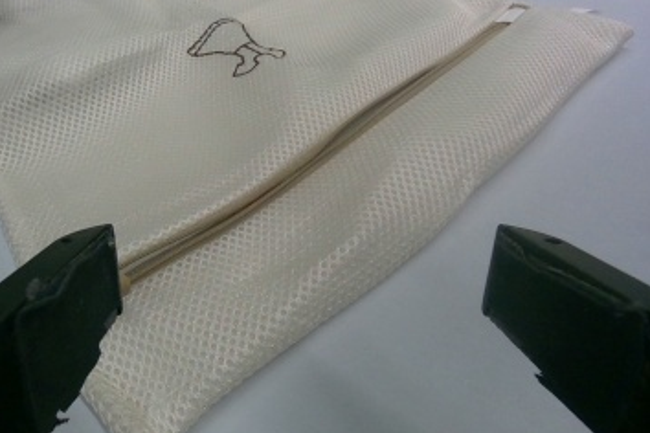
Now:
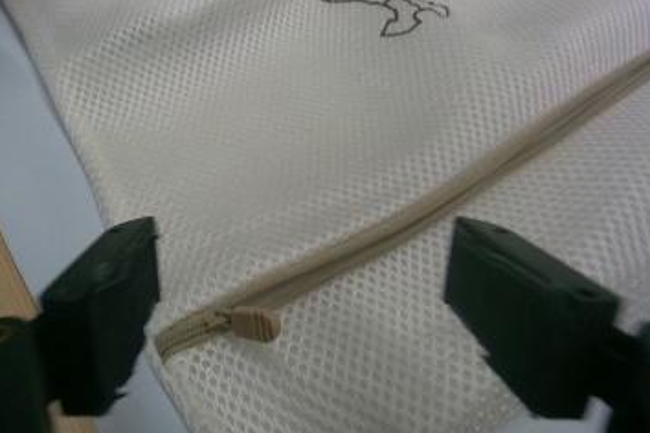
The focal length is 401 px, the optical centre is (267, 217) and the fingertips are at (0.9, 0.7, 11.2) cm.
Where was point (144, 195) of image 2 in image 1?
[40, 215]
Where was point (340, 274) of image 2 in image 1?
[190, 249]
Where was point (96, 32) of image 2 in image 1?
out of view
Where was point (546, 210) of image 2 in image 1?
[343, 184]
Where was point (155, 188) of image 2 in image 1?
[49, 208]
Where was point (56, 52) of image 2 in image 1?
out of view
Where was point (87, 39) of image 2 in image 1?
out of view
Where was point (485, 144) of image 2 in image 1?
[305, 144]
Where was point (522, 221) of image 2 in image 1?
[326, 193]
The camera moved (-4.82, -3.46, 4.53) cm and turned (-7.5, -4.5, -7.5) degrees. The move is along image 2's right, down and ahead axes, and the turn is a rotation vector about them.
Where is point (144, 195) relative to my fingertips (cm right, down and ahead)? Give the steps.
Match in image 1: (40, 215)
Lens distortion: small
With the camera's turn undone = (40, 215) rotated by (7.5, 4.5, 7.5) degrees = (83, 136)
Disparity in x = 83 − 144 = -61 px
Pixels from centre = 83 − 267 = -184 px
Depth = (focal length × move right − pixels from centre × move ahead) / disparity = (401 × (-4.82) − (-184) × 4.53) / (-61) = (-1932.82 − (-833.52)) / (-61) = -1099.3 / (-61) = 18.0 cm
Right of the camera = (x − centre x) × depth / focal length = (144 − 267) × 18.0 / 401 = -5.5 cm
Down from the camera = (y − centre y) × depth / focal length = (195 − 217) × 18.0 / 401 = -1.0 cm
From the fingertips = (right, down, depth) − fingertips = (-5.5, -1.0, 18.0) − (0.9, 0.7, 11.2) = (-6.4, -1.7, 6.8) cm
Would the fingertips close on that exact spot? no
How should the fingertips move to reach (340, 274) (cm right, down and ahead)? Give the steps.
Match in image 1: (190, 249)
Lens distortion: small
With the camera's turn undone = (190, 249) rotated by (7.5, 4.5, 7.5) degrees = (222, 188)
Disparity in x = 222 − 340 = -118 px
Pixels from centre = 222 − 267 = -45 px
Depth = (focal length × move right − pixels from centre × move ahead) / disparity = (401 × (-4.82) − (-45) × 4.53) / (-118) = (-1932.82 − (-203.85)) / (-118) = -1728.97 / (-118) = 14.7 cm
Right of the camera = (x − centre x) × depth / focal length = (340 − 267) × 14.7 / 401 = 2.7 cm
Down from the camera = (y − centre y) × depth / focal length = (274 − 217) × 14.7 / 401 = 2.1 cm
From the fingertips = (right, down, depth) − fingertips = (2.7, 2.1, 14.7) − (0.9, 0.7, 11.2) = (1.8, 1.4, 3.5) cm
Would the fingertips close on that exact spot? no
